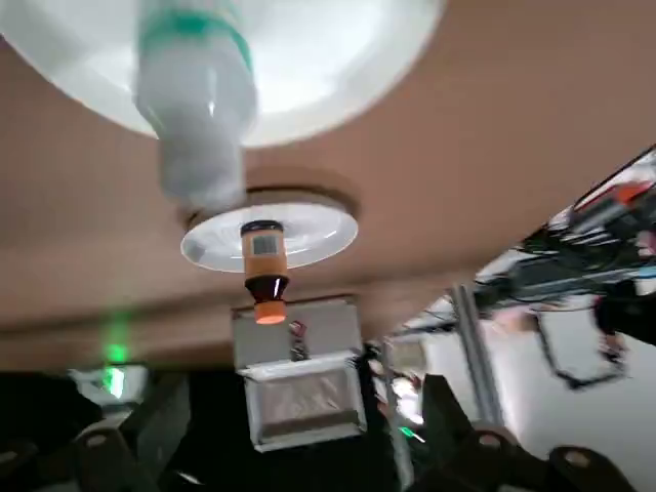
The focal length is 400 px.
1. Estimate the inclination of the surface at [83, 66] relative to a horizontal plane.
25 deg.
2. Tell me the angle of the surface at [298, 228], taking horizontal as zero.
0 deg.
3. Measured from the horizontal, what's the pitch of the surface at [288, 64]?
8 deg.
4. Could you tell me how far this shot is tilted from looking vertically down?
70 deg.
